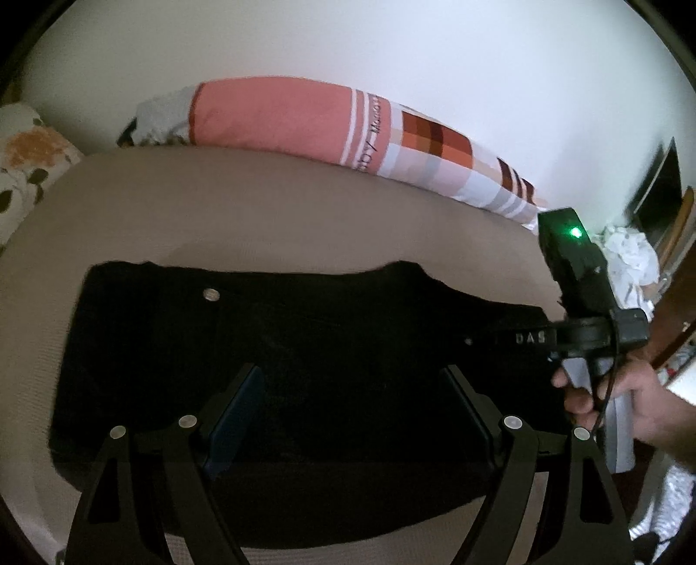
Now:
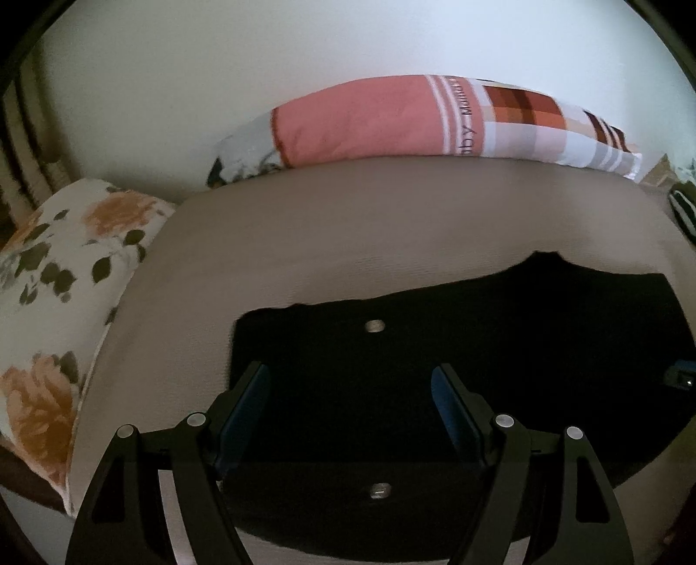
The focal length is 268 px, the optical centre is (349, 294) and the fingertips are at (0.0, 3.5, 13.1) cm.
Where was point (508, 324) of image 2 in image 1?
[354, 320]
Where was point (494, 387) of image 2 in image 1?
[340, 383]
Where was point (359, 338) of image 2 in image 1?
[197, 304]
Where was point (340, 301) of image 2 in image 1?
[190, 268]
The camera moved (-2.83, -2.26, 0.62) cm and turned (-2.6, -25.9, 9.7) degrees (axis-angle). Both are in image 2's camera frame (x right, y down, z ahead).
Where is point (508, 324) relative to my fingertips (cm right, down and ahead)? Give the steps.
Same point in image 1: (354, 320)
Lens distortion: too large to triangulate
Depth by eye ≈ 19.1 cm
Right of the camera ≈ 13.1 cm
Down from the camera ≈ 2.5 cm
Offset = (right, down, depth) - fingertips = (13.1, 2.5, 19.1) - (0.0, 3.5, 13.1) = (13.1, -1.0, 6.0) cm
Between the fingers? no
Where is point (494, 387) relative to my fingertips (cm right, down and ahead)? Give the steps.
Same point in image 1: (340, 383)
Lens distortion: too large to triangulate
Depth by eye ≈ 16.6 cm
Right of the camera ≈ 10.6 cm
Down from the camera ≈ 6.8 cm
Offset = (right, down, depth) - fingertips = (10.6, 6.8, 16.6) - (0.0, 3.5, 13.1) = (10.6, 3.3, 3.5) cm
Between the fingers? no
